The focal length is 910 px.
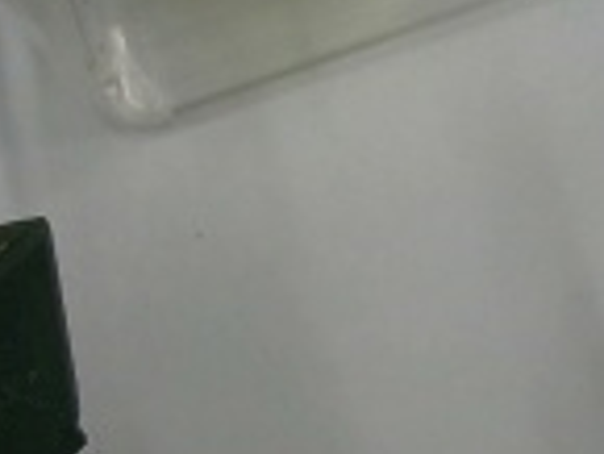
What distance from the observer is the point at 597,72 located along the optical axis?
0.196 m

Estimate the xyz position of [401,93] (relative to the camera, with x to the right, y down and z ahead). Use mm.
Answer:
(23, -30, 203)

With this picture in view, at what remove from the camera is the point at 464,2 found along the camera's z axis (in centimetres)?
20.6

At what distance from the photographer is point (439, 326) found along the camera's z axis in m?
0.188

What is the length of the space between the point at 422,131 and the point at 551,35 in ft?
0.121

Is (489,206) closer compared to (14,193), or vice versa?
(489,206)

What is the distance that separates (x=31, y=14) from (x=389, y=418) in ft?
0.336

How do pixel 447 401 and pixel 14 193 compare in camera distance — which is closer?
pixel 447 401

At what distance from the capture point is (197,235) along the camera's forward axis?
0.203 metres

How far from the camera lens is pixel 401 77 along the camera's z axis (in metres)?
0.204

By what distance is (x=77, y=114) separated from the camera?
0.707 ft

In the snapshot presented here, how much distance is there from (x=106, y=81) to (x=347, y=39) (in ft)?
0.182

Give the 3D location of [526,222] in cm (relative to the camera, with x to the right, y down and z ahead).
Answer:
(4.9, -0.1, 19.0)

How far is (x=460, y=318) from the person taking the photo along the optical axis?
0.188 m

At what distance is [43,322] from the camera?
0.082 metres

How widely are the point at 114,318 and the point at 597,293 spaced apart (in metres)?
0.103

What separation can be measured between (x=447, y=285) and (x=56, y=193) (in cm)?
8.9

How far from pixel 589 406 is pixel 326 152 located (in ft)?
0.258

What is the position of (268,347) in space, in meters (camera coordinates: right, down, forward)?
(-0.006, 0.026, 0.193)

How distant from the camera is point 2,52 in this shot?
22.3cm
